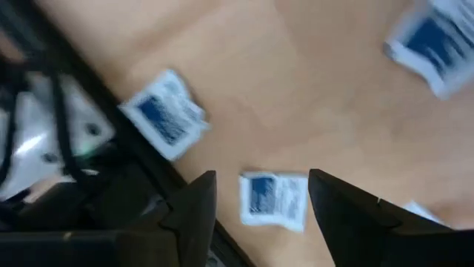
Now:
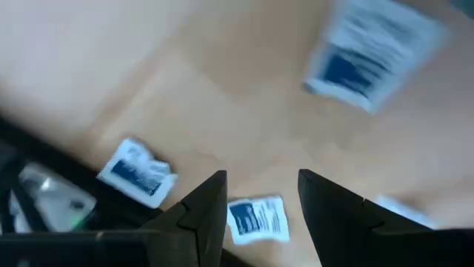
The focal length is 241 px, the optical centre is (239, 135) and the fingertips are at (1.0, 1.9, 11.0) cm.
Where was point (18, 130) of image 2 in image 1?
[56, 30]
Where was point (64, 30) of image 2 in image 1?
out of view
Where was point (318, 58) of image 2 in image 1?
[409, 18]
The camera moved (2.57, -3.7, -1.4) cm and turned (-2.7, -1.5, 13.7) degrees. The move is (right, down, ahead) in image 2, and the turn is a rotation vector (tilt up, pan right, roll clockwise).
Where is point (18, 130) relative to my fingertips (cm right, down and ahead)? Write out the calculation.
In image 1: (56, 30)
Lens distortion: small
Corrected for the turn = (56, 30) rotated by (2.7, 1.5, -13.7) degrees = (42, 65)
Shift in y = 65 − 130 = -65 px
Pixels from centre = 65 − 135 = -70 px
Depth = (focal length × move down − pixels from centre × move ahead) / shift = (241 × (-3.7) − (-70) × (-1.4)) / (-65) = (-891.7 − 98) / (-65) = -989.7 / (-65) = 15.2 cm
Right of the camera ≈ -14.2 cm
Down from the camera ≈ -0.4 cm
From the fingertips = (right, down, depth) − fingertips = (-14.2, -0.4, 15.2) − (1.0, 1.9, 11.0) = (-15.2, -2.3, 4.2) cm
Is that point where the fingertips would close? no
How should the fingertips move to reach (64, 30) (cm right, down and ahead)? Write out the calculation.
In image 1: out of view, so can't triangulate
Depth ≈ 11.9 cm
Right of the camera ≈ -8.8 cm
Down from the camera ≈ -5.3 cm
From the fingertips = (right, down, depth) − fingertips = (-8.8, -5.3, 11.9) − (1.0, 1.9, 11.0) = (-9.8, -7.2, 0.9) cm
Is that point where the fingertips would close? no
